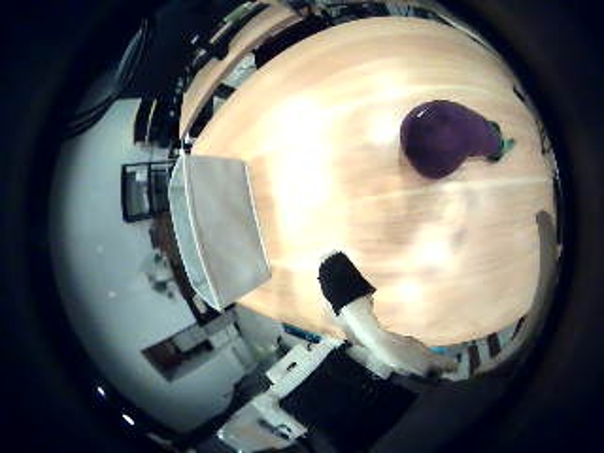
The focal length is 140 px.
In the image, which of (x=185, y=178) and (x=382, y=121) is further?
(x=185, y=178)

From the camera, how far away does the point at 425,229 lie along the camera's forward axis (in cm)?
16.3

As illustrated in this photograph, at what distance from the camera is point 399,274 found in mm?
194

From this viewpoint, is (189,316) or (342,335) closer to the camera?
(342,335)

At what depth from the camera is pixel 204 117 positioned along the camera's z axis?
1.593m

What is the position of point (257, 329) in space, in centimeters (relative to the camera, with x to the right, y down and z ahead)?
(-76.5, 193.6, 211.1)

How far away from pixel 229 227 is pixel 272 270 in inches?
6.32

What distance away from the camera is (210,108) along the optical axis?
156.0cm

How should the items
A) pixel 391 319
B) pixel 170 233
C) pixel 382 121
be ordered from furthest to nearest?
pixel 170 233
pixel 391 319
pixel 382 121

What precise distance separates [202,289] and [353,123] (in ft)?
1.792

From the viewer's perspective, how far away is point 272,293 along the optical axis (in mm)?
380

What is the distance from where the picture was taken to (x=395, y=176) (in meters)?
0.175

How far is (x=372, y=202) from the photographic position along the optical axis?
0.202m

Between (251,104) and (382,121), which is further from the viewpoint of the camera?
(251,104)

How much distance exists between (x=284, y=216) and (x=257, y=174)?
124 mm

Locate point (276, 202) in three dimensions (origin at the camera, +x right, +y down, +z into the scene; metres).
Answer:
(-0.051, -0.043, 0.305)

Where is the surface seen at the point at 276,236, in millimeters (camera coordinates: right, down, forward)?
(-54, 33, 325)

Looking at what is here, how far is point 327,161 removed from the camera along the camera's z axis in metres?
0.227

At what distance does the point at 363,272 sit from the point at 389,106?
27.9 centimetres

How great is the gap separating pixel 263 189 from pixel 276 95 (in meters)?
0.228

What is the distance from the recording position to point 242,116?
31.9 centimetres

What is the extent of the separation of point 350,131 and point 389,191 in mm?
115

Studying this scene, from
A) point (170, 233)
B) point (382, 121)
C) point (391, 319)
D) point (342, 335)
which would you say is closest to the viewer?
point (382, 121)
